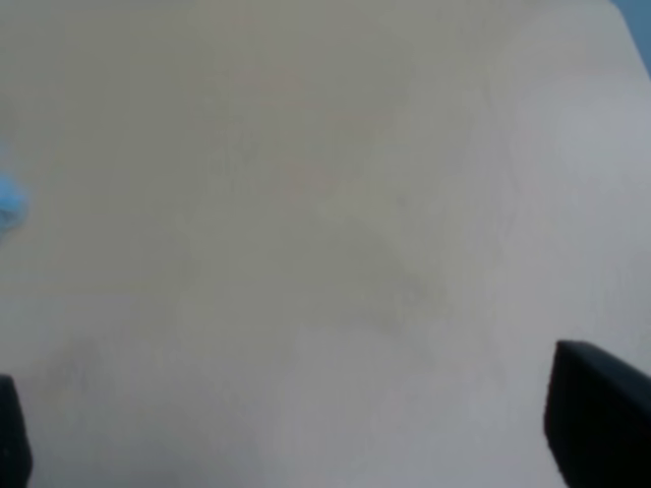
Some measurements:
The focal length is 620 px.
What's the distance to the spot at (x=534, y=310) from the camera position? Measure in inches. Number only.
16.5
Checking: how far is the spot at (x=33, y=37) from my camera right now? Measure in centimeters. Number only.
56.2
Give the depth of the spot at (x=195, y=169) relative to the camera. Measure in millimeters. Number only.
481
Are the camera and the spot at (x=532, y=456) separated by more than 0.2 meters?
yep
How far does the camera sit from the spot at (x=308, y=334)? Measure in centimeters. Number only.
40.5
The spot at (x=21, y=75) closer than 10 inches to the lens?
nope
